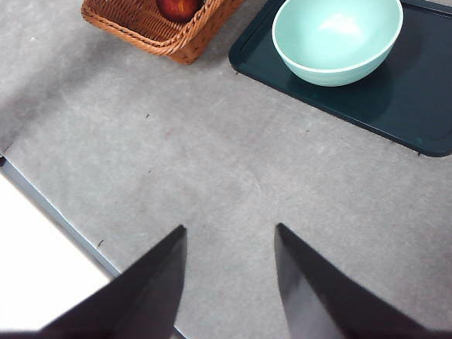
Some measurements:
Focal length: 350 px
TCP approach distance the black tray @ (412, 102)	0.23 m
Aim at the teal bowl @ (337, 29) image vertical direction	Up
sideways move to the teal bowl @ (337, 29)	Right: 0.12 m
forward reach from the fingertips to the teal bowl @ (337, 29)	0.31 m
